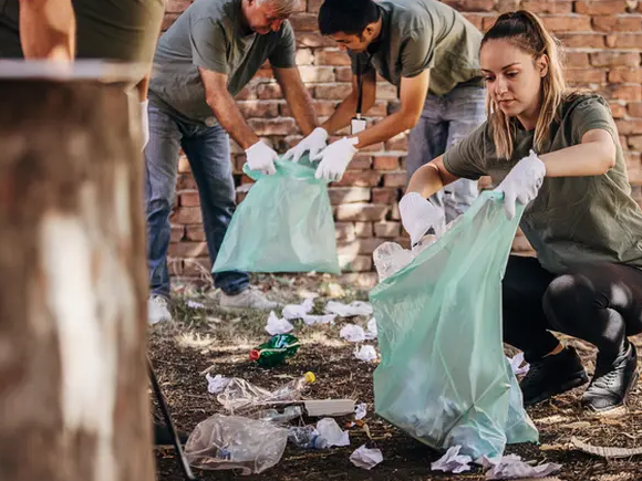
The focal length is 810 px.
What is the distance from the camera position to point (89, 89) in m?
0.79

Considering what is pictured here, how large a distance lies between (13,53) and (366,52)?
171cm

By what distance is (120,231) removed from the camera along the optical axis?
2.79 ft

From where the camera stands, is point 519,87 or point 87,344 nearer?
point 87,344

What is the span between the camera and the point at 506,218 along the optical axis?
191 cm

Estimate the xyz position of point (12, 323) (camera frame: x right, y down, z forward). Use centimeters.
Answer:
(-28, 8, 75)

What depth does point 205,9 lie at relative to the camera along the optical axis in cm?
332

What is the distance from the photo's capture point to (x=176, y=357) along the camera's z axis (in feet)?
9.75

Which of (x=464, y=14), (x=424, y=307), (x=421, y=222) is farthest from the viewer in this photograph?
(x=464, y=14)

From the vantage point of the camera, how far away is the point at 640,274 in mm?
2165

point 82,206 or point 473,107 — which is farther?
point 473,107

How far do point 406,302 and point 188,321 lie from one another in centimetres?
179

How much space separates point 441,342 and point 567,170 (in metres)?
0.52

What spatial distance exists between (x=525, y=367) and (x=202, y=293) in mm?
1892

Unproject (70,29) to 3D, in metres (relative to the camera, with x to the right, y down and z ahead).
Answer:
(-0.50, -0.42, 1.64)

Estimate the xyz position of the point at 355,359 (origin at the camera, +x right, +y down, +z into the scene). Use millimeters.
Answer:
(125, 429, 2913)

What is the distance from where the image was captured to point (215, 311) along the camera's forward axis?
3.73m

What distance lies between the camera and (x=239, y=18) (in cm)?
333

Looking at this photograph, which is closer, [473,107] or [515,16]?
[515,16]

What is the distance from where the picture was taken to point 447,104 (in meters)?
3.57

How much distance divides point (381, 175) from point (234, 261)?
4.45ft

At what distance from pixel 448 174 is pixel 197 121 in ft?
4.89

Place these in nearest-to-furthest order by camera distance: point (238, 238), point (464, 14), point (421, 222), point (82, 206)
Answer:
point (82, 206)
point (421, 222)
point (238, 238)
point (464, 14)
